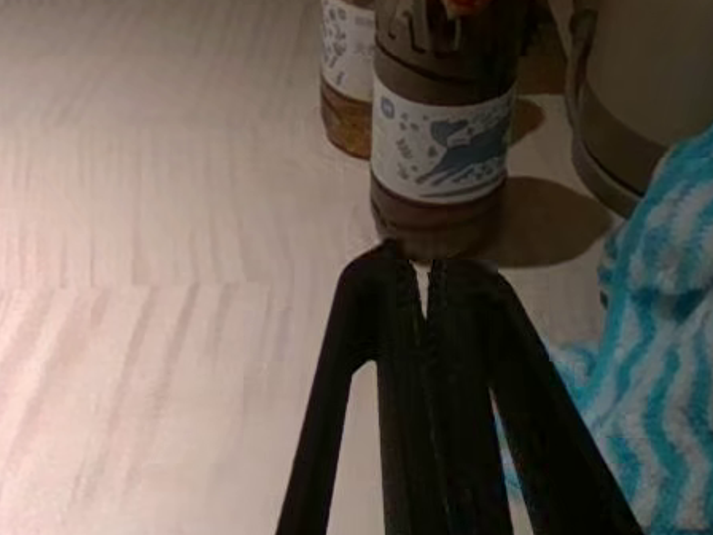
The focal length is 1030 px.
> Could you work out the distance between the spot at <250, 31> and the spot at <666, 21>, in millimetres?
287
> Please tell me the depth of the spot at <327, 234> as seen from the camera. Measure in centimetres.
52.0
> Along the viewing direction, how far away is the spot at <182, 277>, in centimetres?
49.8
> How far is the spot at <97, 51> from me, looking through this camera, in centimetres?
64.4
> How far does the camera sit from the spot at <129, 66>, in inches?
24.9
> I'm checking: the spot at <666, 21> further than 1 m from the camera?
no
